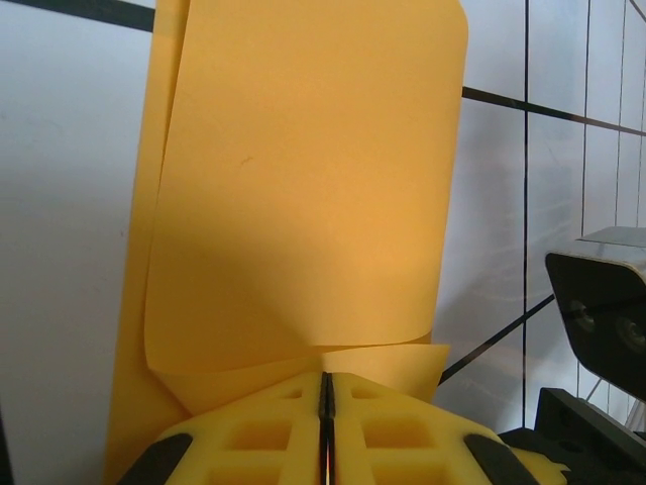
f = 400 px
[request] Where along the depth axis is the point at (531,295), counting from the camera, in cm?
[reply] The depth is 20cm.
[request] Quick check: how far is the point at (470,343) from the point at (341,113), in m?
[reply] Roughly 0.11m.
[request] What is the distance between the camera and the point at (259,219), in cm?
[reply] Somewhere near 8cm.
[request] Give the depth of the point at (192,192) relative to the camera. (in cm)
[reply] The camera is 7cm from the point at (192,192).
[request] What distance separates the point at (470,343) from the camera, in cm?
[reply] 16cm from the camera.
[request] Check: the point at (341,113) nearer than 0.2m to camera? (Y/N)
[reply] Y.
